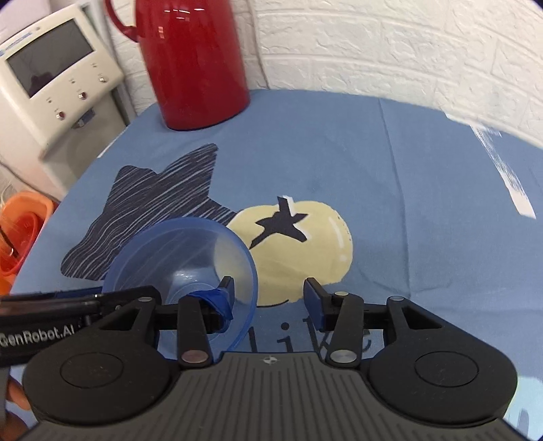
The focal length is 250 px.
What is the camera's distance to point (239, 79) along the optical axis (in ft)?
1.066

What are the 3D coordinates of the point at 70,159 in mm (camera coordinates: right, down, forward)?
(-387, -119, 363)

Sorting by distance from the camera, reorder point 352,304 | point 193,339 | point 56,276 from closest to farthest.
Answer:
point 193,339 < point 352,304 < point 56,276

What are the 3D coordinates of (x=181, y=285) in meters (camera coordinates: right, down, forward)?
(-0.068, 0.049, 0.181)

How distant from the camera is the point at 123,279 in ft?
0.456

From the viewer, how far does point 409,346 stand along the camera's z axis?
0.055m

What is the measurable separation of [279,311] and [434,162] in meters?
0.242

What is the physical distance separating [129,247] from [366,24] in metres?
0.402

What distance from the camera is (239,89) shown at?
0.332m

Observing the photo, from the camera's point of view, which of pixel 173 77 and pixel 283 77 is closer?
pixel 173 77

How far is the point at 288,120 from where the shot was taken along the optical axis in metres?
0.316

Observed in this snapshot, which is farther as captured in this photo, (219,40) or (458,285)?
(219,40)

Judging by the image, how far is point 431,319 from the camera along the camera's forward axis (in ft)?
0.216

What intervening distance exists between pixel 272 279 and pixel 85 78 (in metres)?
0.457

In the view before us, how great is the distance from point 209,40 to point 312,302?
1.062 feet

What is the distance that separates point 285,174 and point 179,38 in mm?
228

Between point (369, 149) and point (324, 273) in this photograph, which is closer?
point (324, 273)

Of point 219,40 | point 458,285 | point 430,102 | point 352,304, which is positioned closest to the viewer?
point 352,304

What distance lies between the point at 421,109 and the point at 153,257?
41.2 centimetres

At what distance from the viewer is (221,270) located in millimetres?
173

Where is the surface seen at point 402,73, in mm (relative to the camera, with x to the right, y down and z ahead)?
(207, -232, 310)

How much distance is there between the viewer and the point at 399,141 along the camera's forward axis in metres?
0.274

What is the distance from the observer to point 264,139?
0.294m
